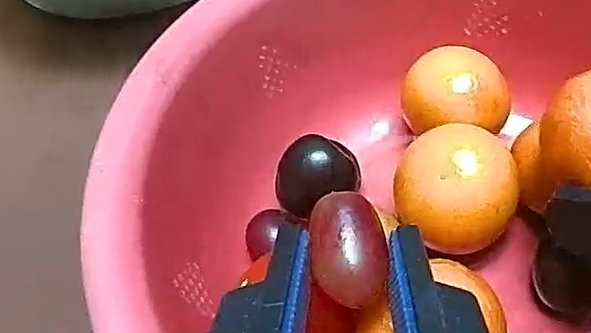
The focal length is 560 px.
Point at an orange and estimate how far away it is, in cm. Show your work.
Position in the image: (455, 182)
Edge pixels: (393, 189), (518, 189)
Apparent span = 518 - 393 = 125 px
True span ~ 3.6 cm
Depth = focal length * true span / apparent span = 560 * 3.6 / 125 = 16.1 cm
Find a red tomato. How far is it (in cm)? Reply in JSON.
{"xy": [326, 324], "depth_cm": 12.8}
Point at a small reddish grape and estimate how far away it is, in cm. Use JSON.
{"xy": [346, 235], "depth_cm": 11.8}
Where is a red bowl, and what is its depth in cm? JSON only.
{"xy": [311, 40], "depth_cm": 18.5}
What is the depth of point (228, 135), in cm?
16.5
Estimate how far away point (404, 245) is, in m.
0.11
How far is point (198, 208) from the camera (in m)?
0.15
